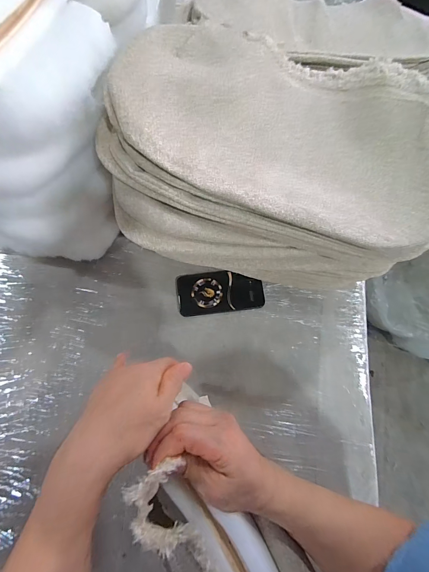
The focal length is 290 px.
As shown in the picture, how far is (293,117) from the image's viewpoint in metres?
0.436

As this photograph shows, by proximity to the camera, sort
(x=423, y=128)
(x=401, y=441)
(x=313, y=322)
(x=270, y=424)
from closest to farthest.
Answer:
(x=423, y=128)
(x=270, y=424)
(x=313, y=322)
(x=401, y=441)

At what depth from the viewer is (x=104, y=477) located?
240mm

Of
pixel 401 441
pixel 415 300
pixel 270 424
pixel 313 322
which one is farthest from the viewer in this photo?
pixel 401 441

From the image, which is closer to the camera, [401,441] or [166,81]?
[166,81]

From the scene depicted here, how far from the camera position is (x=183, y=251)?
409 mm

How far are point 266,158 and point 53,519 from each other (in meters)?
0.451

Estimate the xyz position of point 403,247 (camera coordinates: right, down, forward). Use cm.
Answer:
(22.2, -4.5, 33.9)

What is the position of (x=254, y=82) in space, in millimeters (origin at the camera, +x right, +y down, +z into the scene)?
(59, -295, 431)

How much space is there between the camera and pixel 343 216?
13.88 inches

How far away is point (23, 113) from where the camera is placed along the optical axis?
0.980 ft

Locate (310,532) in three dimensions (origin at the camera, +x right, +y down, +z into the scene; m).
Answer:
(0.101, 0.261, 0.300)

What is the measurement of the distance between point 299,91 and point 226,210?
9.46 inches

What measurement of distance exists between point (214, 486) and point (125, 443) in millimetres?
93

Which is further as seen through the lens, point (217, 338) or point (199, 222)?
point (217, 338)

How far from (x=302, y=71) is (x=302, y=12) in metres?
0.279

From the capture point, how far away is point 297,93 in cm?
44.8

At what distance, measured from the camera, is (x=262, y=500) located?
0.915 feet

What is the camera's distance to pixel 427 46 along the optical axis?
522 mm

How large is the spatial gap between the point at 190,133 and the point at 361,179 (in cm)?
23.8

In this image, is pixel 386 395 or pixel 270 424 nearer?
pixel 270 424

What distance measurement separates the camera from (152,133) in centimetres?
38.0

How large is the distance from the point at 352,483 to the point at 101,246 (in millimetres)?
608
